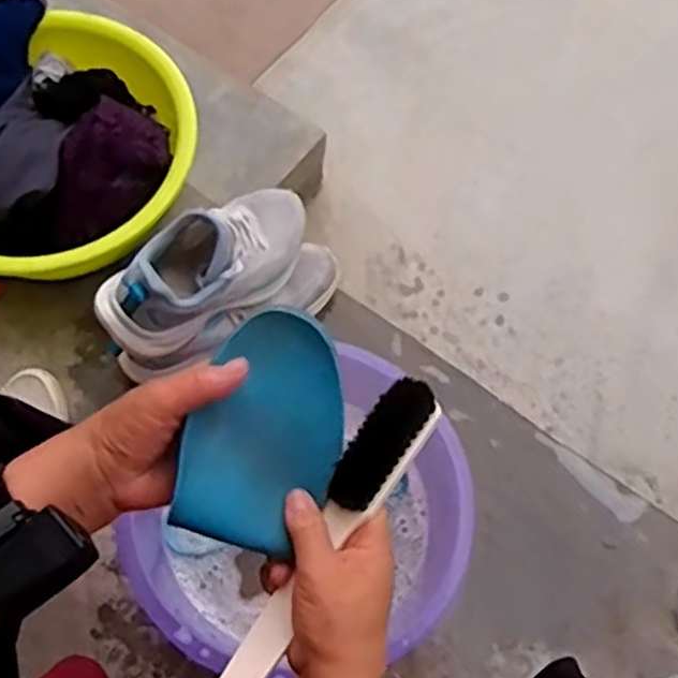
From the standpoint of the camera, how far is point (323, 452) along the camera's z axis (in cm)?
44.8

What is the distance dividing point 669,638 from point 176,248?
0.674m

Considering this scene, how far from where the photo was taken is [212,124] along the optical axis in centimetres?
137.8

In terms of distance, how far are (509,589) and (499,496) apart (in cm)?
10.4

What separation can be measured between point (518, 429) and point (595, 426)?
17.67 inches

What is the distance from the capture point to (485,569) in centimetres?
88.5

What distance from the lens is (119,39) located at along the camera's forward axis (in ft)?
3.363

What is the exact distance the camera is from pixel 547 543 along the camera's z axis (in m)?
0.888

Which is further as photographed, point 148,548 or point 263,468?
point 148,548

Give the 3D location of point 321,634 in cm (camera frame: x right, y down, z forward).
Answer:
(-0.9, 15.1, 40.1)

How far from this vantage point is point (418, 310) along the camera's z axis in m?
1.404

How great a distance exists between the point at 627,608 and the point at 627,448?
498 mm

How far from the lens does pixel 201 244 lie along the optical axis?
2.846 feet

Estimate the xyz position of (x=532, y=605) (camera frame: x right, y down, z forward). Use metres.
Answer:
(0.209, 0.289, 0.860)

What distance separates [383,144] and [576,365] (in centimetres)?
55.6

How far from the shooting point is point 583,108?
5.329 ft

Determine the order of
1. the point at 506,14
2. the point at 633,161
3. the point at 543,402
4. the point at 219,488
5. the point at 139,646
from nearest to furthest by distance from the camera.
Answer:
the point at 219,488
the point at 139,646
the point at 543,402
the point at 633,161
the point at 506,14

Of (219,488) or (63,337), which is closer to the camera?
(219,488)

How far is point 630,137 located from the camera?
1597 mm

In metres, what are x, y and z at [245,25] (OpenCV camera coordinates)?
(-0.198, -0.653, 1.740)

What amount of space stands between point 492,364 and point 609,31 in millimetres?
855

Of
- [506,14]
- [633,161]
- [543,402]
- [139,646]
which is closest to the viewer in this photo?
[139,646]

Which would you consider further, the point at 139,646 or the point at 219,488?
the point at 139,646
